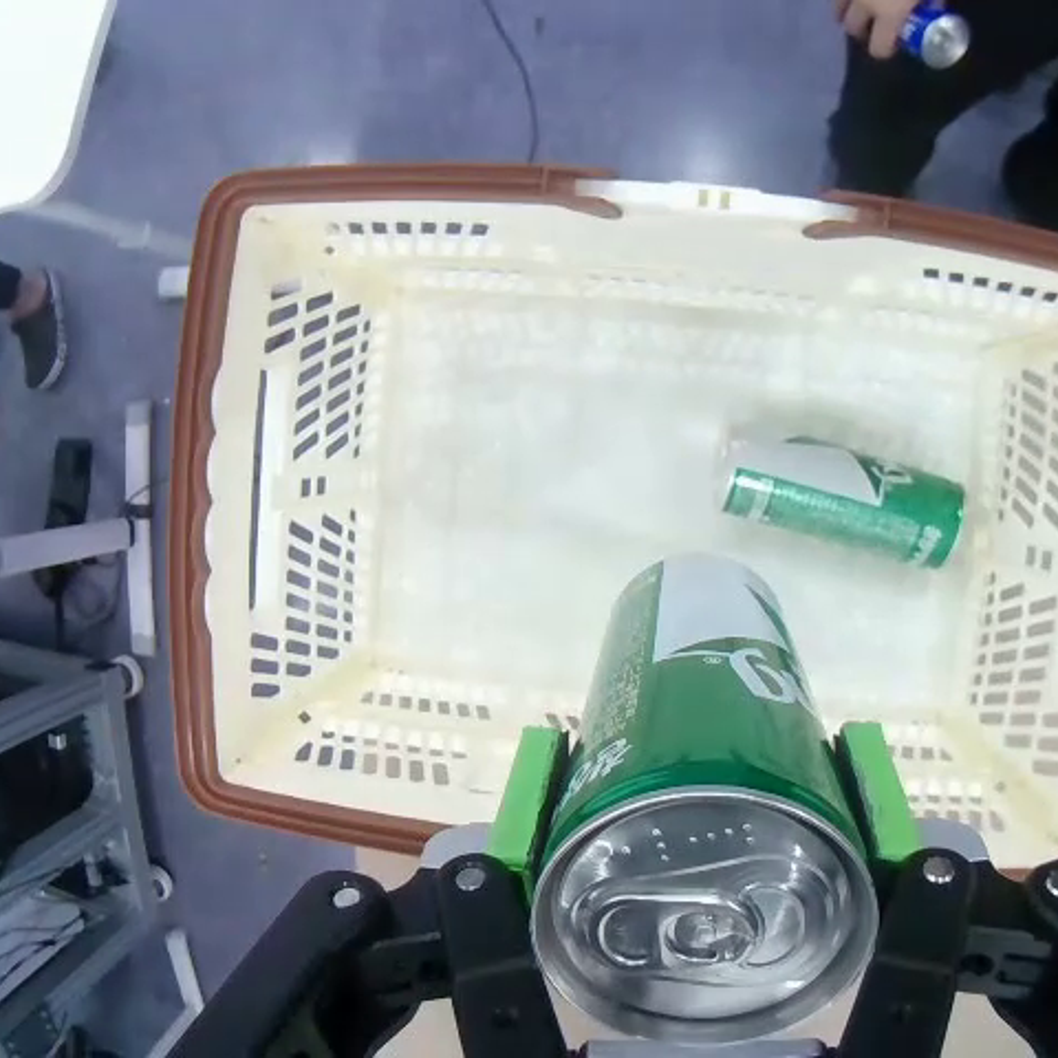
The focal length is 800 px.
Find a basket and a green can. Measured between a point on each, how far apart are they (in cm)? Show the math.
Basket: pixel (466, 380), depth: about 45.8 cm
Green can: pixel (810, 486), depth: about 40.7 cm
Gap across the image: about 20.2 cm
Depth gap = 45.8 - 40.7 = 5.1 cm
Total distance = sqrt(gap across the image^2 + depth gap^2) = sqrt(20.2^2 + 5.1^2) = 20.8 cm
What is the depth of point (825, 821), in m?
0.10
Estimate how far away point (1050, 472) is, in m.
0.36
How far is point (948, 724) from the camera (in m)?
0.45
